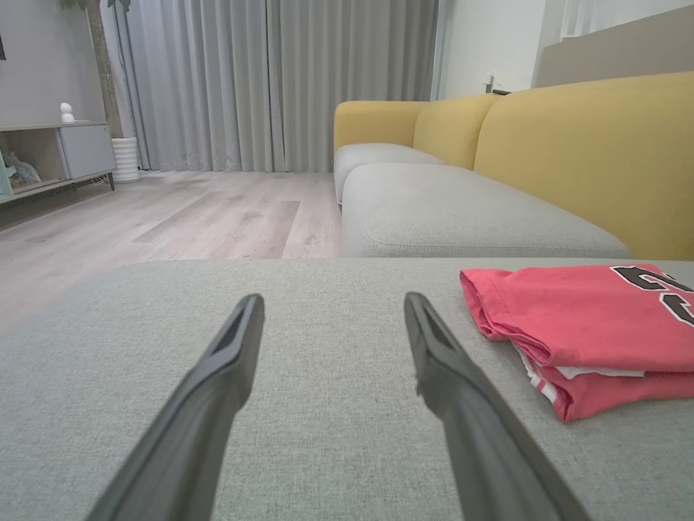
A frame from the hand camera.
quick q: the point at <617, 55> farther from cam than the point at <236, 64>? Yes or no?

No

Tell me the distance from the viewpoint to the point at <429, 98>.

About 3.52 m.

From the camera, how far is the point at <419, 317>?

Approximately 0.09 m.

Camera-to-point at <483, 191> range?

The camera is 1.00 m from the point at <483, 191>.

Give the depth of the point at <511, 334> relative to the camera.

I'd say 0.26 m.

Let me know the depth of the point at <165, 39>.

It's about 3.24 m away.

